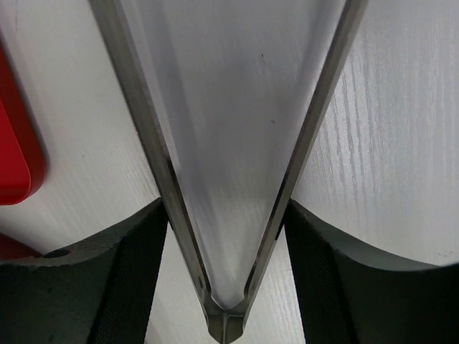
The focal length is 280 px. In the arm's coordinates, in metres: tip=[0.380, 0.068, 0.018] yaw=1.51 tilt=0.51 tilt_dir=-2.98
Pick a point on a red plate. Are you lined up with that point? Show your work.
Red plate: at (21, 157)
Spot straight below the gripper: (227, 199)
Offset right in the image ≈ -0.114 m
Offset up in the image ≈ 0.021 m
Image right, in the arm's axes = (cos(yaw), sin(yaw)) = (cos(1.51), sin(1.51)) = (0.061, 0.998)
Image up, in the arm's axes = (-sin(yaw), cos(yaw)) = (-0.998, 0.061)
Move = offset right × image right + offset up × image up = -0.114 × (0.061, 0.998) + 0.021 × (-0.998, 0.061) = (-0.028, -0.112) m
Target = tip + move = (0.380, 0.068) + (-0.028, -0.112) = (0.352, -0.044) m
Distance to move = √((-0.028)² + (-0.112)²) = 0.115 m
Lined up (within 0.02 m)? 0.115 ≥ 0.02, so no
